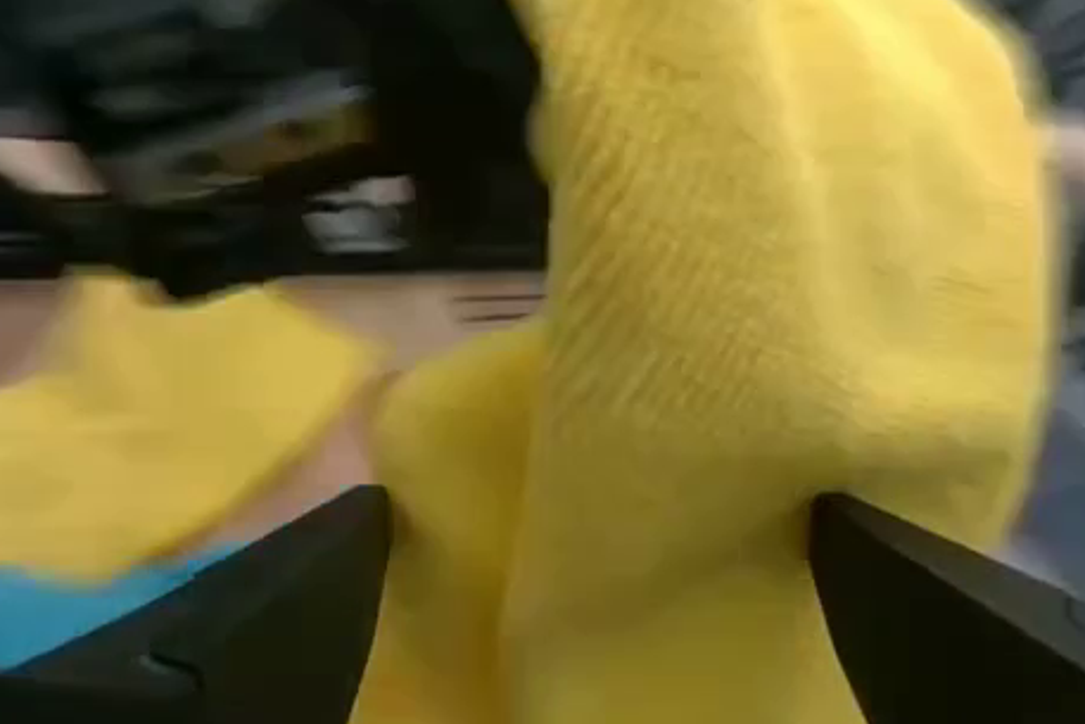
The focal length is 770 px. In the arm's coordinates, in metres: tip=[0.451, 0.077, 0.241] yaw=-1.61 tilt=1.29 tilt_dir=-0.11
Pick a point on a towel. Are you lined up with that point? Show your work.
Towel: pixel (744, 359)
Where the gripper would land if lowered vertically: (609, 513)
Gap right in the image ≈ 0.008 m
Gap up in the image ≈ 0.000 m
Image right, in the arm's axes = (cos(yaw), sin(yaw)) = (cos(-1.61), sin(-1.61)) = (-0.039, -0.999)
Image up, in the arm's axes = (-sin(yaw), cos(yaw)) = (0.999, -0.039)
Move = gap right × image right + gap up × image up = 0.008 × (-0.039, -0.999) + 0.000 × (0.999, -0.039) = (0.000, -0.008) m
Goal = tip + move = (0.451, 0.077) + (0.000, -0.008) = (0.451, 0.069) m
Length of the move = √(0.000² + (-0.008)²) = 0.008 m
Lined up (within 0.02 m)? 0.008 < 0.02, so yes
